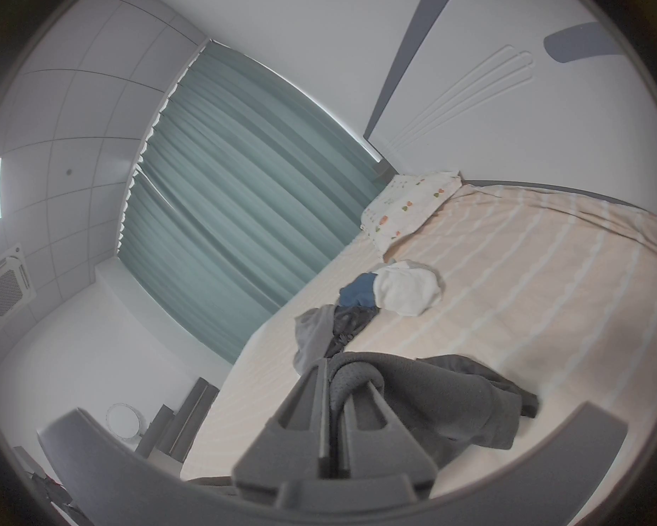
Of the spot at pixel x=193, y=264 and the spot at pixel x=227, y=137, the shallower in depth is the spot at pixel x=227, y=137.
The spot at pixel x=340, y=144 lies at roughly 1.4 metres from the camera.
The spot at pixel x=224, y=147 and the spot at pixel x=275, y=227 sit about 0.9 metres from each other.
